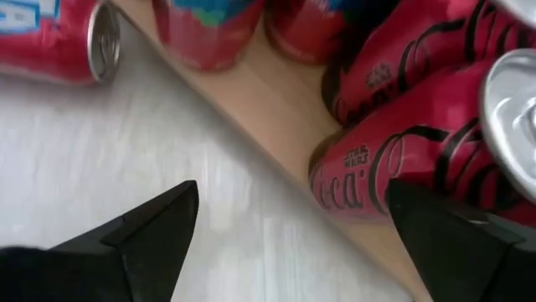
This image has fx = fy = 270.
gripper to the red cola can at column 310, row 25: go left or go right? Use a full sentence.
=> To center on the red cola can at column 310, row 25, the arm must translate right.
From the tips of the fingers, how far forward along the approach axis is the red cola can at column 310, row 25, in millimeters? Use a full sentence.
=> Measured along the approach axis, the fingertips are short of the red cola can at column 310, row 25 by 90 mm.
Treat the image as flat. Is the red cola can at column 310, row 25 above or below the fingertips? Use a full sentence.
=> The red cola can at column 310, row 25 appears above the fingertips in the image.
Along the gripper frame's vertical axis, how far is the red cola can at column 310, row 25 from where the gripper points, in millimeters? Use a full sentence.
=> For the arm to point straight at the red cola can at column 310, row 25, its up/down shift in gripper coordinates is 70 mm up.
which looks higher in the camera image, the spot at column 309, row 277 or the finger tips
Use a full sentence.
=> The finger tips are higher in the camera image.
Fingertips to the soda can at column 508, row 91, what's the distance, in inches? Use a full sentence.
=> The soda can at column 508, row 91 lies roughly 3 in from the fingertips.
